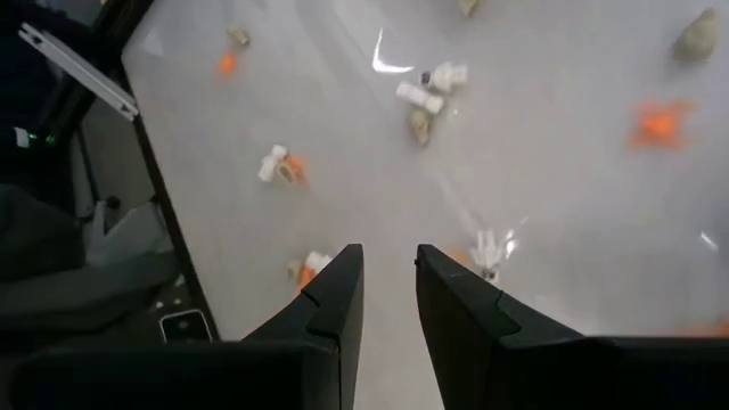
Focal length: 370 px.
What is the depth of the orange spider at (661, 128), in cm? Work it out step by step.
True span ≈ 2.1 cm
Edges: (661, 145), (662, 107)
Span in pixels = √((662 − 661)² + (145 − 107)²) = 38 px
Depth = focal length × true span / span in pixels = 370 × 2.1 / 38 = 20.4 cm
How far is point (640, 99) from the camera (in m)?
0.204
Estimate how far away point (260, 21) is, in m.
0.376
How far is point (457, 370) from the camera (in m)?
0.076
